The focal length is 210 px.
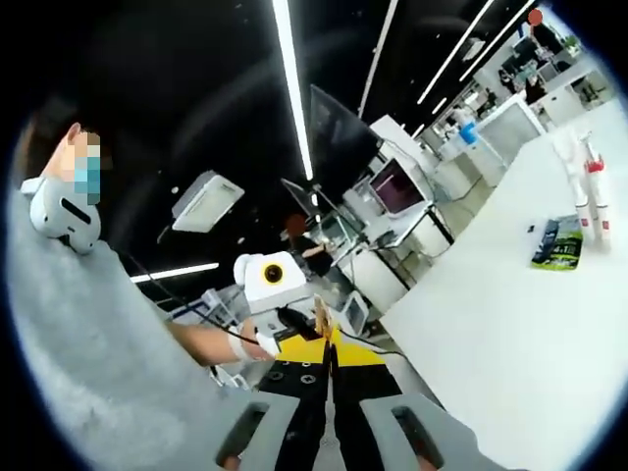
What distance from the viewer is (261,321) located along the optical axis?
0.207m

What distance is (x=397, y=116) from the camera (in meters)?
4.445

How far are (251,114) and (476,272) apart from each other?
2.590 m

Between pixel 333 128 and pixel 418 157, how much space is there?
3.882 metres

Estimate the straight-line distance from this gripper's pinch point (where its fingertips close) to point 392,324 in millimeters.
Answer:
455

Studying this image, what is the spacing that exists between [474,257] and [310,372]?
0.536 meters

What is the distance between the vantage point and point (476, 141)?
1.926 m

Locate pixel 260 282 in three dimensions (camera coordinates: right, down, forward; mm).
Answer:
(-75, 41, 225)

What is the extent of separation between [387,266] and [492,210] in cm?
123.7

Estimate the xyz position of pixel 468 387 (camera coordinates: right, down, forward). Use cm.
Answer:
(19.6, 19.6, 18.6)

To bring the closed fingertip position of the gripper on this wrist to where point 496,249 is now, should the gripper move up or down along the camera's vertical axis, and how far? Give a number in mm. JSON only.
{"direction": "up", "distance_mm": 46}

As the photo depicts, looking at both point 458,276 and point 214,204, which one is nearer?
point 458,276

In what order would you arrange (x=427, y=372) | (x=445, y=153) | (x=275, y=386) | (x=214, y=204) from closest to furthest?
1. (x=275, y=386)
2. (x=427, y=372)
3. (x=214, y=204)
4. (x=445, y=153)

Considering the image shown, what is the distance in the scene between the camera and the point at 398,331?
1.523ft

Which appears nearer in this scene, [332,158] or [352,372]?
[352,372]

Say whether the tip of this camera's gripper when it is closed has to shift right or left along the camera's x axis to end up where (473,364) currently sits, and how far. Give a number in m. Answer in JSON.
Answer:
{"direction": "right", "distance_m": 0.206}

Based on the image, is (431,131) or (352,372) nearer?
(352,372)

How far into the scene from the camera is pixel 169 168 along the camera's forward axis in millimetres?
1683

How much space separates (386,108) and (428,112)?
4.439 feet

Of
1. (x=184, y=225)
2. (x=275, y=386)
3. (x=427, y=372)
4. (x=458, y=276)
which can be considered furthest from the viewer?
(x=184, y=225)

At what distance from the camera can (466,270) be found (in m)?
0.432

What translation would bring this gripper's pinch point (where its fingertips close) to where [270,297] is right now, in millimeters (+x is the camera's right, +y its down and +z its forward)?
(-76, 4, 97)

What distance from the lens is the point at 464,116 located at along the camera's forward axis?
9.733 feet

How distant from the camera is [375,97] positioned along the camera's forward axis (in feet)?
11.178

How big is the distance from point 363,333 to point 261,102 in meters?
2.644

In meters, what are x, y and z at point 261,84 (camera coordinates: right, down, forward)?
(-0.712, -1.751, 1.668)

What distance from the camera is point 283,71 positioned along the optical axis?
1657 millimetres
